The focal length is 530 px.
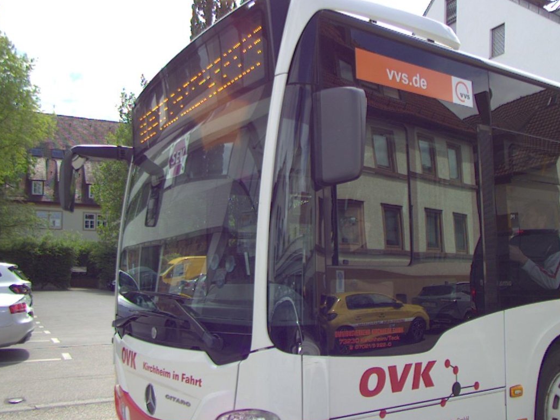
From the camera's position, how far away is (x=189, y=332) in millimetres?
4108

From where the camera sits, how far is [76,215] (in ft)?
189

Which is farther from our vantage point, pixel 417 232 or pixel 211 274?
pixel 211 274

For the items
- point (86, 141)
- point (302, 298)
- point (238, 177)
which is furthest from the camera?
point (86, 141)

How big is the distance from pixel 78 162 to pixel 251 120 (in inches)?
2441

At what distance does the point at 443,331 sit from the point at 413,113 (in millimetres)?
1242

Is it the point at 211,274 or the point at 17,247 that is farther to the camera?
the point at 17,247

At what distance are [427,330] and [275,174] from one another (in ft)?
4.72

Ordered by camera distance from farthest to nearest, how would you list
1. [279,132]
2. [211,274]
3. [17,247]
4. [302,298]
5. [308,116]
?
[17,247]
[211,274]
[279,132]
[308,116]
[302,298]

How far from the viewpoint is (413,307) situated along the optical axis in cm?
364

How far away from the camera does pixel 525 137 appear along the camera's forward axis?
12.5 ft

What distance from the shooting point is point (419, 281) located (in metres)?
3.49

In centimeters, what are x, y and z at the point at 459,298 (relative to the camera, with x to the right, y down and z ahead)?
(120, 57, 362)

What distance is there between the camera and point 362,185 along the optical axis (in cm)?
291

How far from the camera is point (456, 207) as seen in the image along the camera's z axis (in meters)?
3.39

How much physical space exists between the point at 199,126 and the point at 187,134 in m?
0.25

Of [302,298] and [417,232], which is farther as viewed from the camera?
[417,232]

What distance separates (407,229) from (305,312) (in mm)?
1175

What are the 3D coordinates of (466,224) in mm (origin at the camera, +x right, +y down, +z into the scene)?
(1337, 105, 3952)

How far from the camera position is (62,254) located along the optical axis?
123 ft

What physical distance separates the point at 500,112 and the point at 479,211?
656 millimetres

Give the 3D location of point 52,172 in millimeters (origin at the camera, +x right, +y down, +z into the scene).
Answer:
(-25480, -4045, 58814)

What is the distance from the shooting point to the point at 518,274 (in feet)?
11.9
